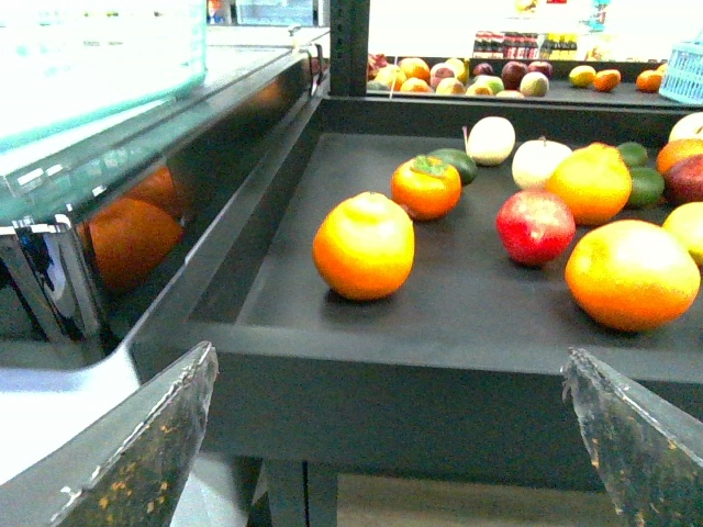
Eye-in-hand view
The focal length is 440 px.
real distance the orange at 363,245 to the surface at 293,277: 9.0 cm
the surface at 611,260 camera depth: 32.2 cm
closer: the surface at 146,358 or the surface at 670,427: the surface at 670,427
